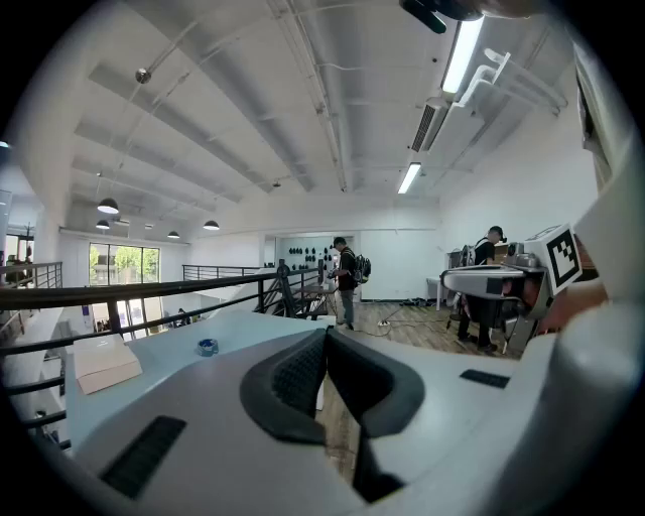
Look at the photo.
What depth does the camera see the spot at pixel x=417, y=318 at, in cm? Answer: 275.1 centimeters.
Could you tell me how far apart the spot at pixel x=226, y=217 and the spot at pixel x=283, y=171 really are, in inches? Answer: 127.9 inches.
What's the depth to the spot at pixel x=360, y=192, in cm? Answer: 440.6 centimeters.
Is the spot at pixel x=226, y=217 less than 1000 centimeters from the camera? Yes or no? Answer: Yes.
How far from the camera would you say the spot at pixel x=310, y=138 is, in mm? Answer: 2609 millimeters.
